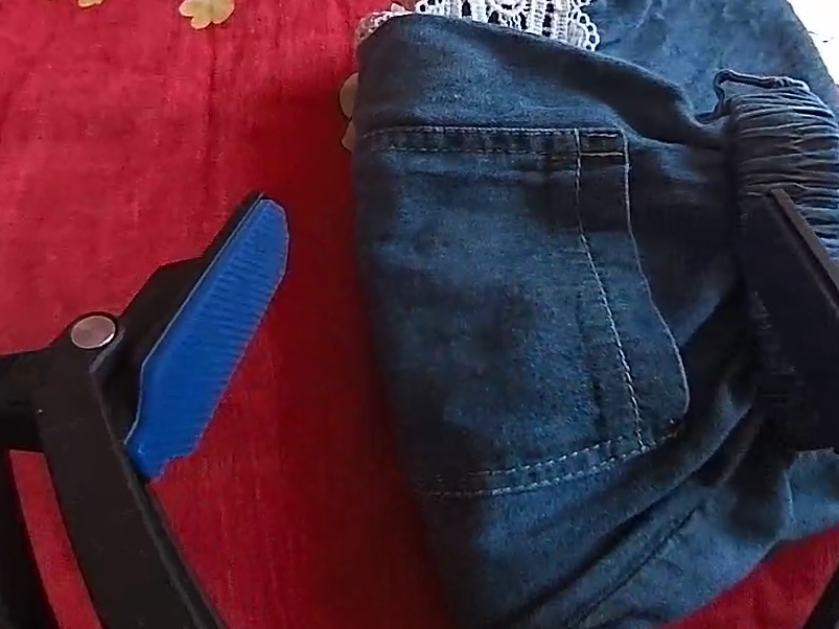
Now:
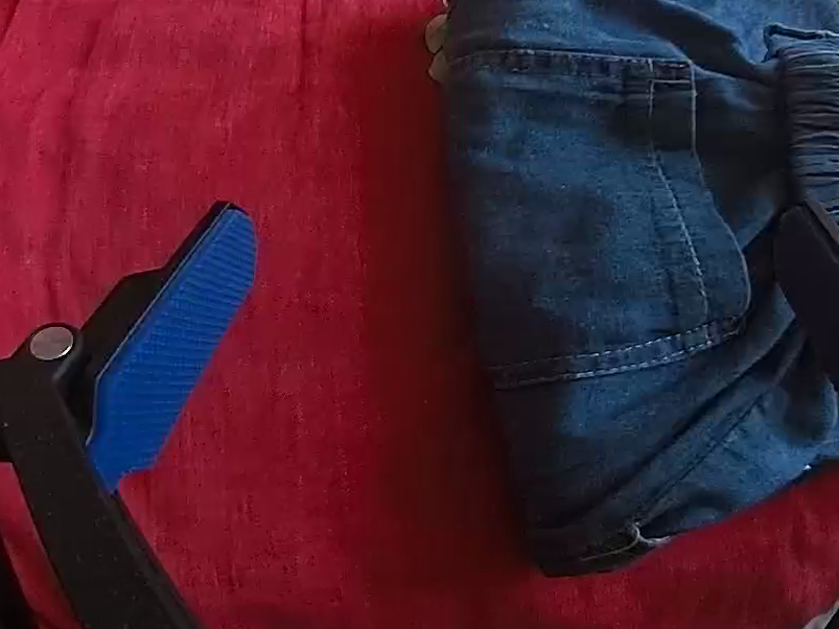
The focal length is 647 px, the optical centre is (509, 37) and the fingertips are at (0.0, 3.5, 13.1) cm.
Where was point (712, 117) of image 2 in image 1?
[649, 192]
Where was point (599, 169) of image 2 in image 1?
[518, 261]
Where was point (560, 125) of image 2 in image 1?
[475, 212]
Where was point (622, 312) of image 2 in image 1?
[541, 426]
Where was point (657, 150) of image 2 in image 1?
[587, 233]
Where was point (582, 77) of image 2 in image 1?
[498, 155]
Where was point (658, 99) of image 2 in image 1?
[586, 176]
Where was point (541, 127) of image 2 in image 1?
[454, 215]
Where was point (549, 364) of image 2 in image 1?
[464, 479]
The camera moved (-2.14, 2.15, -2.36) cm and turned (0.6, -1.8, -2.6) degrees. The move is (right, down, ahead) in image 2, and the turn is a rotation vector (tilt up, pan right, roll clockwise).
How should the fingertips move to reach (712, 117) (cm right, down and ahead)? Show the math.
In image 1: (649, 192)
Lens distortion: small
Without the rotation = (649, 192) rotated by (-0.6, 1.8, 2.6) degrees = (663, 207)
Shift in y = 207 - 117 = 90 px
Pixels from centre = 207 - 37 = 170 px
Depth = (focal length × move down - pixels from centre × move ahead) / shift = (647 × 2.15 - 170 × (-2.36)) / 90 = (1391.05 - (-401.2)) / 90 = 1792.25 / 90 = 19.9 cm
Right of the camera ≈ 6.5 cm
Down from the camera ≈ 2.6 cm
From the fingertips = (right, down, depth) - fingertips = (6.5, 2.6, 19.9) - (0.0, 3.5, 13.1) = (6.5, -0.9, 6.8) cm
Between the fingers? no
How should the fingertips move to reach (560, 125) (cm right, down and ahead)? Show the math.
In image 1: (475, 212)
Lens distortion: small
Without the rotation = (475, 212) rotated by (-0.6, 1.8, 2.6) degrees = (487, 218)
Shift in y = 218 - 125 = 93 px
Pixels from centre = 218 - 37 = 181 px
Depth = (focal length × move down - pixels from centre × move ahead) / shift = (647 × 2.15 - 181 × (-2.36)) / 93 = (1391.05 - (-427.16)) / 93 = 1818.21 / 93 = 19.6 cm
Right of the camera = (x - centre x) × depth / focal length = (560 - 509) × 19.6 / 647 = 1.5 cm
Down from the camera = (y - centre y) × depth / focal length = (125 - 37) × 19.6 / 647 = 2.7 cm
From the fingertips = (right, down, depth) - fingertips = (1.5, 2.7, 19.6) - (0.0, 3.5, 13.1) = (1.5, -0.8, 6.5) cm
Between the fingers? no
